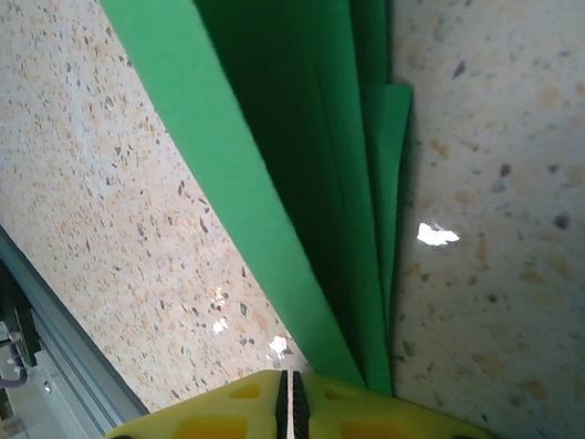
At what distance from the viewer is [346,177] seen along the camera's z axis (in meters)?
0.067

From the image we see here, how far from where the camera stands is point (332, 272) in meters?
0.074

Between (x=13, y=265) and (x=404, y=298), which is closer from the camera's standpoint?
(x=404, y=298)

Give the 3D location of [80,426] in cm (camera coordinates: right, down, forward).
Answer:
(-16.0, 15.6, 31.6)

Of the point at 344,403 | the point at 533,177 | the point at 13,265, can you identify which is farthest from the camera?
the point at 13,265

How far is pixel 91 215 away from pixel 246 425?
0.128m

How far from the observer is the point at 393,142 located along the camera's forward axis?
0.061 meters

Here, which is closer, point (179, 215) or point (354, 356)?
point (354, 356)

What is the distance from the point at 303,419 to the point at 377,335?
0.064ft

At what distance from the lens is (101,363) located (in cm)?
23.1

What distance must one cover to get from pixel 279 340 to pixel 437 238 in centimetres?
4.9

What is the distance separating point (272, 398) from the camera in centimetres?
7.4

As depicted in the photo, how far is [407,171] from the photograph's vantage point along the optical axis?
6.3 cm

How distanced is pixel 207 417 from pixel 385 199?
0.044 meters

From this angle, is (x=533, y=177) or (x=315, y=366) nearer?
(x=533, y=177)

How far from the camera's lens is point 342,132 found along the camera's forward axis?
6.5 centimetres

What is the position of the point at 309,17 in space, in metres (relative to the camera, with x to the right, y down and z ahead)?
(0.002, -0.029, 0.062)

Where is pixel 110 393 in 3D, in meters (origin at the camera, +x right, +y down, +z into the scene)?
(-0.100, 0.095, 0.232)

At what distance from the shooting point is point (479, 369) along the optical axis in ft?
0.205

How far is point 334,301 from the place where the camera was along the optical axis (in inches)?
2.99

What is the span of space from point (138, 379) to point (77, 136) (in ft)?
0.336

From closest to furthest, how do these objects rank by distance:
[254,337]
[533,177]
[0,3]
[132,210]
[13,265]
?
[533,177] < [254,337] < [132,210] < [0,3] < [13,265]

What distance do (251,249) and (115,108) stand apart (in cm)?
7.1
